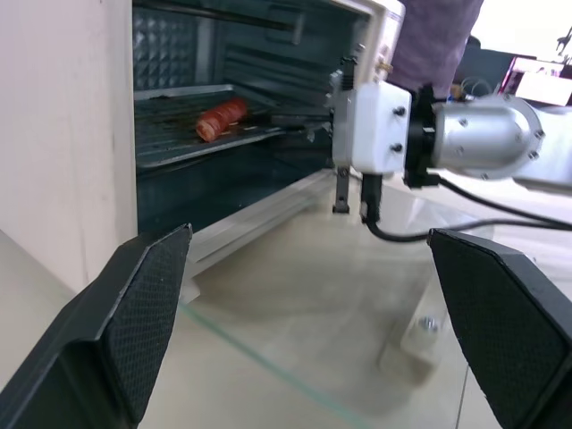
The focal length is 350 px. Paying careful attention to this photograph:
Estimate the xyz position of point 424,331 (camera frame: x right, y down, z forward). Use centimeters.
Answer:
(8.9, 7.5, 22.6)

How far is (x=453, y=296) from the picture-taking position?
8.7 centimetres

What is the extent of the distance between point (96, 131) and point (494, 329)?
0.157 m

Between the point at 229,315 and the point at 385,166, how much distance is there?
0.132 m

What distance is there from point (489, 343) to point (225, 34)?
44.2 centimetres

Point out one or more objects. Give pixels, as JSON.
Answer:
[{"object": "silver sausage tray", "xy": [178, 134]}]

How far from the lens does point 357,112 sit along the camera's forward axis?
20.1 centimetres

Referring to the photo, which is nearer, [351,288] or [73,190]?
[73,190]

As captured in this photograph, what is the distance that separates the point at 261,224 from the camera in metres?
0.260

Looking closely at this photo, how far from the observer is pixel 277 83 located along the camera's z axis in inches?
16.53

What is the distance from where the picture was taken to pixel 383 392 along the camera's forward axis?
7.38 inches

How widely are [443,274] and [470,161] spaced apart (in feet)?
0.534

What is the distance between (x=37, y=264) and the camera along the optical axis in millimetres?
224

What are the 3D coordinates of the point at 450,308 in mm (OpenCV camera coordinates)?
(41, 23, 87)

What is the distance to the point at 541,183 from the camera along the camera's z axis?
0.764 ft

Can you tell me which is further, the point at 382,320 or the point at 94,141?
the point at 382,320

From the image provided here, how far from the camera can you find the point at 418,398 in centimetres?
18.7
